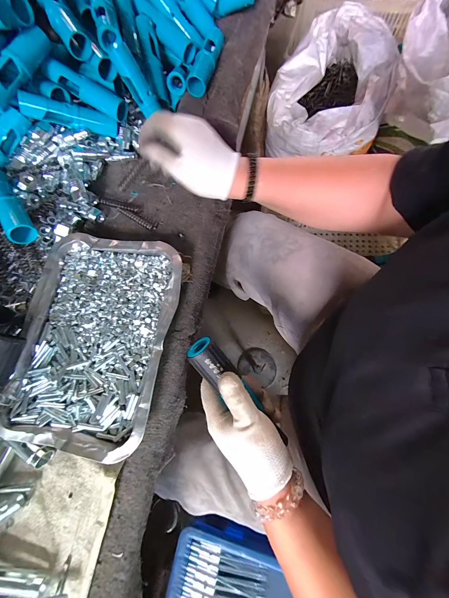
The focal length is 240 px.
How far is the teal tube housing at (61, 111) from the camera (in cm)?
35.7
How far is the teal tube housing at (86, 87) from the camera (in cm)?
35.9
